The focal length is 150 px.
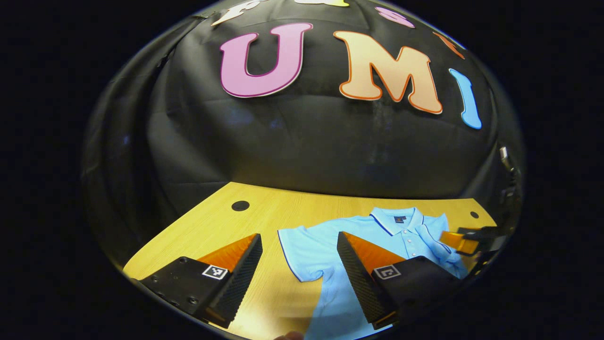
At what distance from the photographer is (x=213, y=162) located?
1.523ft

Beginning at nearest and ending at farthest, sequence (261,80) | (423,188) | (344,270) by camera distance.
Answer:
(344,270) → (261,80) → (423,188)

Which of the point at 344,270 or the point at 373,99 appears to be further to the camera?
the point at 373,99

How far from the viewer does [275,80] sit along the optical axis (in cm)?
31.7

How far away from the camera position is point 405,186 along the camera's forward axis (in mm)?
394

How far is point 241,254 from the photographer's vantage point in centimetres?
9.6

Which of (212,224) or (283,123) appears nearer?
(212,224)

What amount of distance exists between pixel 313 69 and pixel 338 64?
69 millimetres

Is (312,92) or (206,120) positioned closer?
(312,92)

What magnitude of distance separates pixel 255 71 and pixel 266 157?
11.66 inches

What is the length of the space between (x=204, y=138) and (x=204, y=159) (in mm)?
87

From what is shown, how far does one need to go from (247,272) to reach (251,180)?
41.2 cm

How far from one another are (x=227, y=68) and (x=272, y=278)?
23.64 inches

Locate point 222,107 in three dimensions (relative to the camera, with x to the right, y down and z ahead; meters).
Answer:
(-0.238, -0.222, 0.370)

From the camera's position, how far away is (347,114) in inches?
13.29

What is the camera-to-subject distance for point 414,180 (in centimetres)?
37.9

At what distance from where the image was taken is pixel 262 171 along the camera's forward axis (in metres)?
0.449

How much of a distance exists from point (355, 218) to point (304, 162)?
0.215 metres

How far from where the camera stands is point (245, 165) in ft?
1.475

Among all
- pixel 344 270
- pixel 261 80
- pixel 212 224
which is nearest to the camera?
pixel 344 270

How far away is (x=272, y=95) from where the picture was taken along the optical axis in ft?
1.113

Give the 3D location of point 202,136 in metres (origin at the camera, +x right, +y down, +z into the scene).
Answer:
(-0.344, -0.142, 0.424)

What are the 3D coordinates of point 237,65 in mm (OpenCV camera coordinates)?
(-192, -361, 310)
